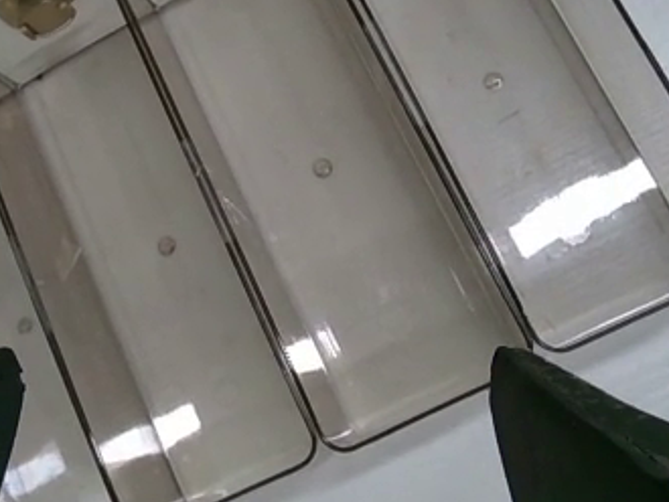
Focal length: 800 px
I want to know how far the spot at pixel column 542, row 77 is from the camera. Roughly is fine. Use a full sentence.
The estimated depth of the spot at pixel column 542, row 77 from the camera is 34 centimeters.
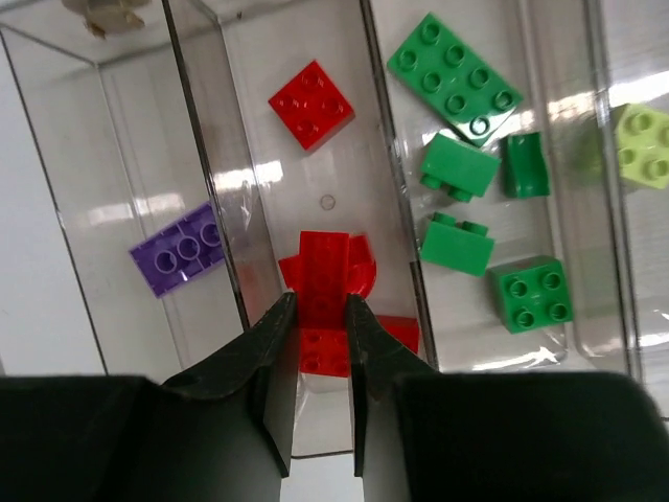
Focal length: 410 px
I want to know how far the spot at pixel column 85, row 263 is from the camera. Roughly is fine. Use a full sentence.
The estimated depth of the spot at pixel column 85, row 263 from the camera is 26 centimeters.
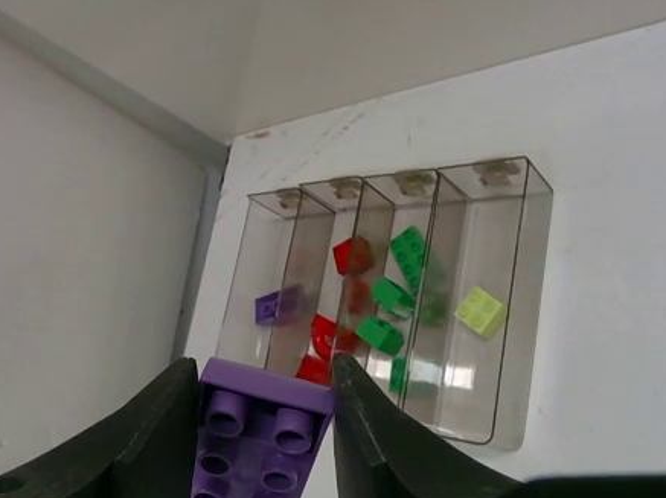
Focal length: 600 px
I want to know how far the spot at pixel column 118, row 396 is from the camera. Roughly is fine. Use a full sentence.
The estimated depth of the spot at pixel column 118, row 396 from the camera is 78 centimeters.
